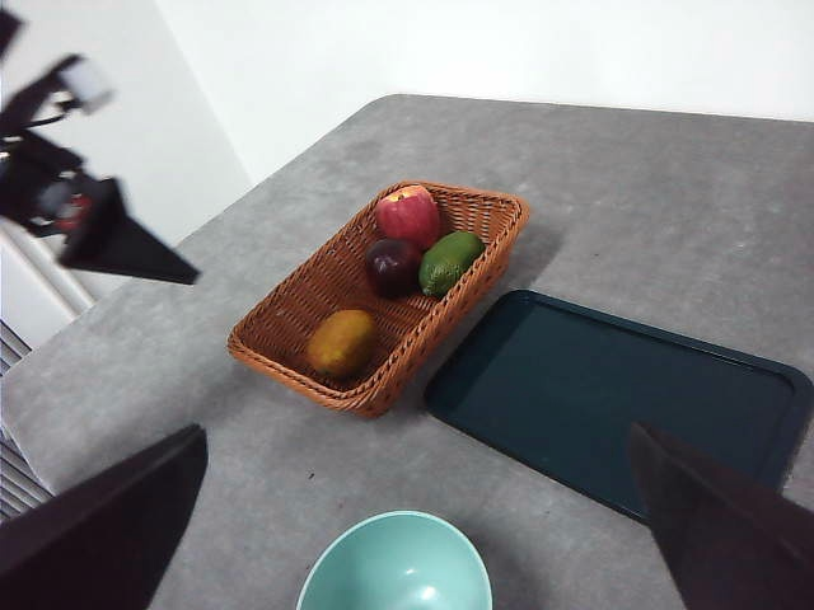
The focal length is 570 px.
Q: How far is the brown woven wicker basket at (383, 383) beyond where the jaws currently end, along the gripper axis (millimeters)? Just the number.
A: 305
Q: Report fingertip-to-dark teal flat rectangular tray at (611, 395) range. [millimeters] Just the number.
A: 372
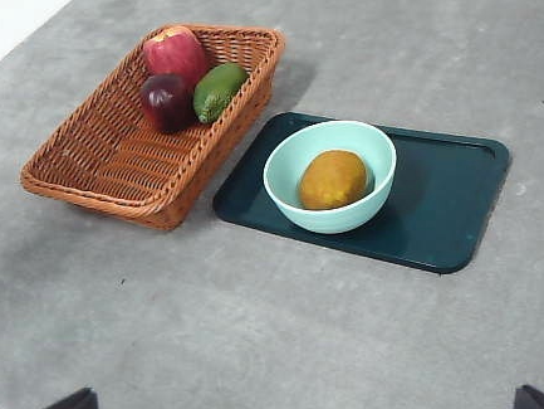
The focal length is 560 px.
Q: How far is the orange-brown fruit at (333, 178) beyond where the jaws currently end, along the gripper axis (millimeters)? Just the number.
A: 402
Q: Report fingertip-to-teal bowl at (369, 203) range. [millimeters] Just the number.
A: 371
